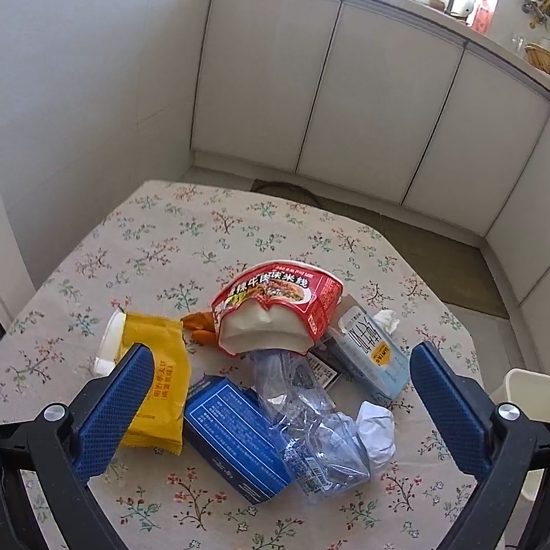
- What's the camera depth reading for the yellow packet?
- approximately 0.218 m
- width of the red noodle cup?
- approximately 0.120 m
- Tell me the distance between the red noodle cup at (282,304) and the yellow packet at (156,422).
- approximately 0.147 m
